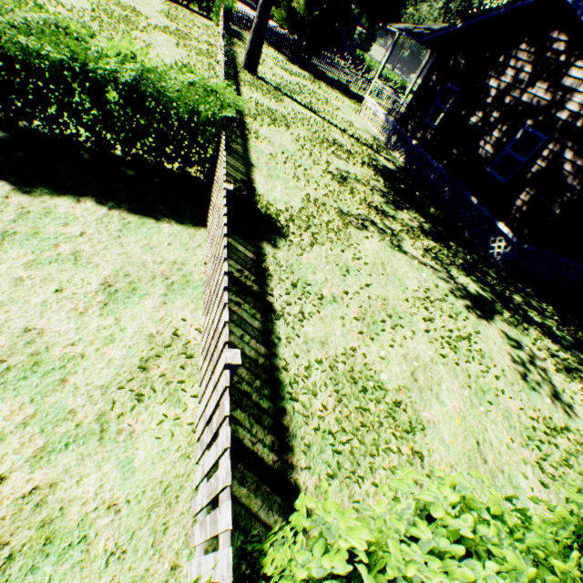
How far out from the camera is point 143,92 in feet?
14.7

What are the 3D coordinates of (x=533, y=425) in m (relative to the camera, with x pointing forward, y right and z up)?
(5.08, 4.21, -2.34)

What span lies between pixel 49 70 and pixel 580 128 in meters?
12.3

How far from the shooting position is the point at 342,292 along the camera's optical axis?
5602 millimetres

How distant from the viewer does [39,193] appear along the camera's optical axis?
14.3 feet

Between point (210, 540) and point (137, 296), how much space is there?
2.80m

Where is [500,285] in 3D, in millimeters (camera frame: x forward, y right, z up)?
(8977, 6438, 182)

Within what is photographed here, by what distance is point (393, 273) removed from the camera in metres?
6.87

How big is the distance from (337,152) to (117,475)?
11943 millimetres

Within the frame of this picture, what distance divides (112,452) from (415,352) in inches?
184

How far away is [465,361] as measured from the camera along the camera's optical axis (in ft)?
18.4

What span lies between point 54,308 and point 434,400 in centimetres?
537

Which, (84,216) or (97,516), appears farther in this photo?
(84,216)

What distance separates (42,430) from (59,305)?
1404mm

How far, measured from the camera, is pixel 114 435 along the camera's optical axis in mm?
2740

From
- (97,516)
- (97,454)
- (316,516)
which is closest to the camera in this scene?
(316,516)

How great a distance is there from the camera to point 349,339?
482 centimetres

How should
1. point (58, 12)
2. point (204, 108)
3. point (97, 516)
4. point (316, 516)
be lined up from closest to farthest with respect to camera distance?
point (316, 516)
point (97, 516)
point (204, 108)
point (58, 12)

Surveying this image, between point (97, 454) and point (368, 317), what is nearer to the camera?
point (97, 454)

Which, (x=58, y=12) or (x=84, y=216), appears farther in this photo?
(x=58, y=12)

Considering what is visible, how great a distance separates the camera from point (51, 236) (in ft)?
12.9

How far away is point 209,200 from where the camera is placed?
5.44m

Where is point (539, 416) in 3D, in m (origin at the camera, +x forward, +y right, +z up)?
(5.41, 4.60, -2.32)
